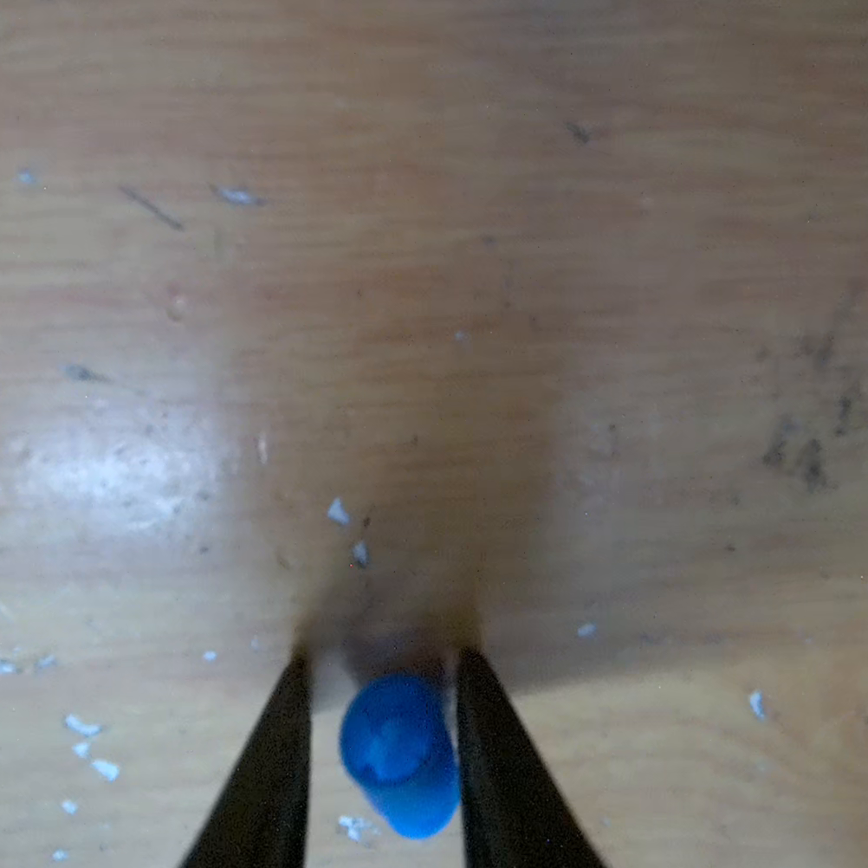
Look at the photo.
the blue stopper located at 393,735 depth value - 8 centimeters
